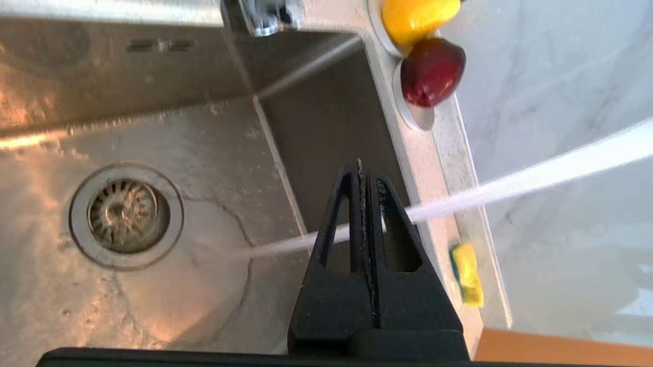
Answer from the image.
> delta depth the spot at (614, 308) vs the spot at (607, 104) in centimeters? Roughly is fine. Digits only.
7
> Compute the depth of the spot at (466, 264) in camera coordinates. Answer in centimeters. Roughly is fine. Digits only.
50
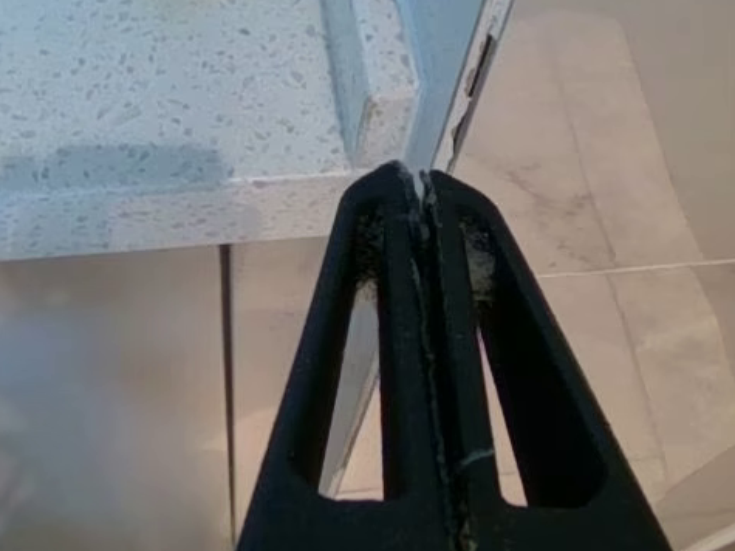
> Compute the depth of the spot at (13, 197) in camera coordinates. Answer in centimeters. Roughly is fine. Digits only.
29
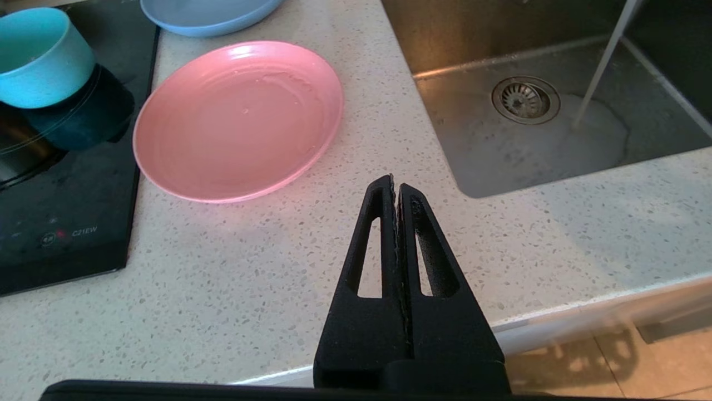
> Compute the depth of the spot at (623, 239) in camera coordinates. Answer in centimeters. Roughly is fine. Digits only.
28
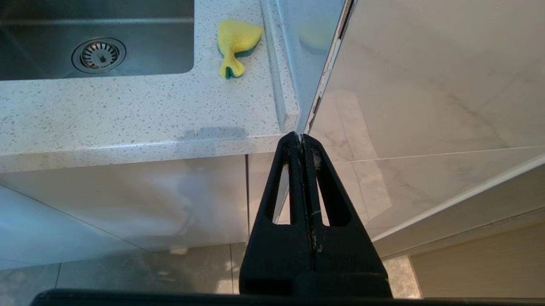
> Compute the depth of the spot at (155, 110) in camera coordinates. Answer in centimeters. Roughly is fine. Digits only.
31
